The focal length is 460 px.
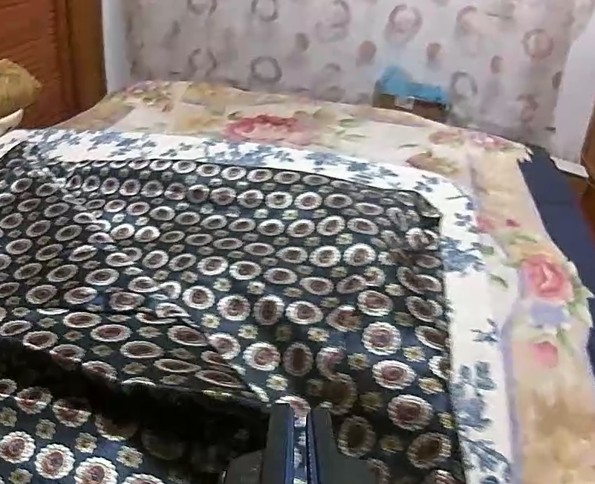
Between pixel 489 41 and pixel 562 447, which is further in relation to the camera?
pixel 489 41

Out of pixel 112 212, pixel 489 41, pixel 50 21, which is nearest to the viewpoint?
pixel 112 212

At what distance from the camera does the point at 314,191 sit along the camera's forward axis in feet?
0.96

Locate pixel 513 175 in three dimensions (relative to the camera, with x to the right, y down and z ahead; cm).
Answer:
(57.8, -19.1, 113.2)

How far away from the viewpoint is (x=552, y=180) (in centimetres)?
115.3

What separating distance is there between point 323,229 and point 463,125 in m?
1.96

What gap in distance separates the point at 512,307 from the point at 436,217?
0.44 metres

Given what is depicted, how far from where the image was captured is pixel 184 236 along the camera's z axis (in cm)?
27.3

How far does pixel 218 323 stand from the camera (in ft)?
0.70

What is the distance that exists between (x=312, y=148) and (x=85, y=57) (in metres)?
0.92

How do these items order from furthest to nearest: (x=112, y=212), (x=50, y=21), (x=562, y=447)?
(x=50, y=21) → (x=562, y=447) → (x=112, y=212)

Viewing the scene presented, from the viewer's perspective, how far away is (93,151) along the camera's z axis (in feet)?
1.34

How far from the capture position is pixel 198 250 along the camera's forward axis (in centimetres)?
26.0

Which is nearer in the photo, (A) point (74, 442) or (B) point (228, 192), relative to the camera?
(A) point (74, 442)

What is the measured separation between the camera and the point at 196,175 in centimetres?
33.2

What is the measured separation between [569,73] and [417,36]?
0.73m

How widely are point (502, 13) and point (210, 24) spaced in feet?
4.42

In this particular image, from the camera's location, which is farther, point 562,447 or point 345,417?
point 562,447

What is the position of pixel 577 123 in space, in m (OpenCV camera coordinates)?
(1.329, -0.610, 1.853)

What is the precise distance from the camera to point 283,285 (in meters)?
0.23

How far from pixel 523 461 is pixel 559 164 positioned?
6.176ft

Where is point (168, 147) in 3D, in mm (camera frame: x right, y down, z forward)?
(-121, -91, 415)

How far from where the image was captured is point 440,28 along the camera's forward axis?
182.7 cm
